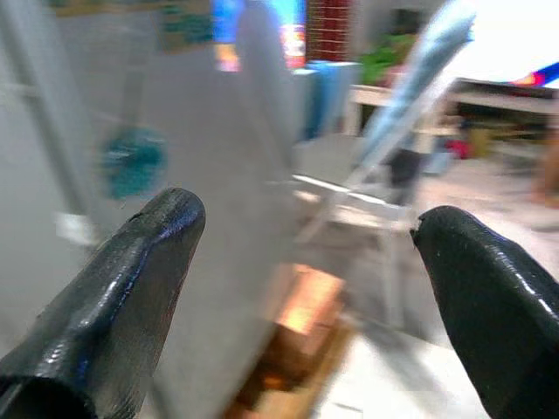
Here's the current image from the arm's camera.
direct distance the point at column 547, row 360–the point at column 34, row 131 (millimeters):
324
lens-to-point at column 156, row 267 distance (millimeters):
70
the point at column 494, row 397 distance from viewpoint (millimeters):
68
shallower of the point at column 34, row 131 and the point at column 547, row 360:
point at column 547, row 360
